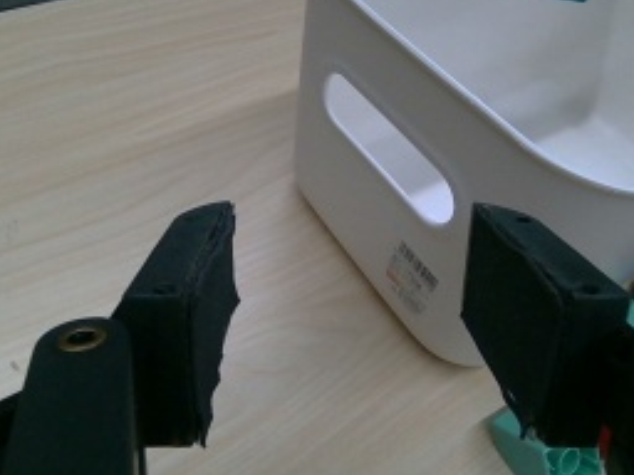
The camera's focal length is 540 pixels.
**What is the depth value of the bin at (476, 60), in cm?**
37.7 centimetres

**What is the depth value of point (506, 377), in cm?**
8.5 centimetres

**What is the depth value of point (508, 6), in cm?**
35.0 centimetres

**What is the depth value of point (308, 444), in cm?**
24.5 centimetres

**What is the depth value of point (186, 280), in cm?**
7.6 centimetres

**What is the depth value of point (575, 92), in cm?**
39.9 centimetres

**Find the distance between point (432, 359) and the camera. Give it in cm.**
27.7 centimetres

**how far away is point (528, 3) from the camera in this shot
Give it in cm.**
35.7 centimetres

